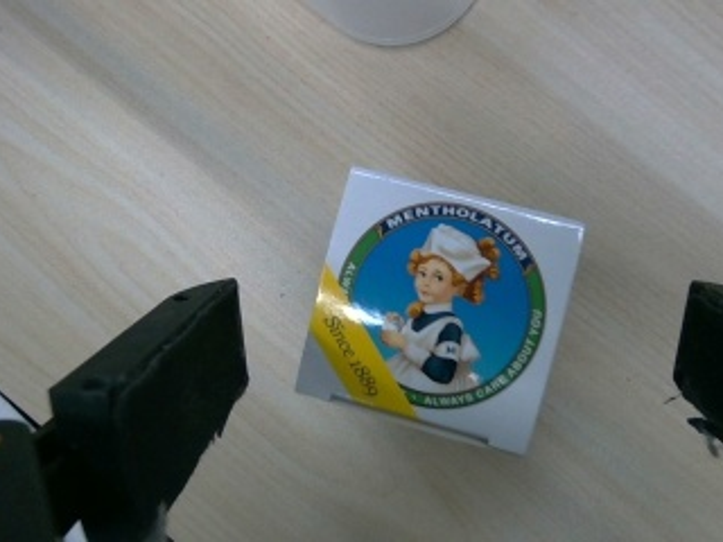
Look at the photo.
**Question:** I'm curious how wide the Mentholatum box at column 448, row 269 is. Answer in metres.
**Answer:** 0.044 meters

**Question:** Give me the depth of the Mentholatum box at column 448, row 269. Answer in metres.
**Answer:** 0.090 meters

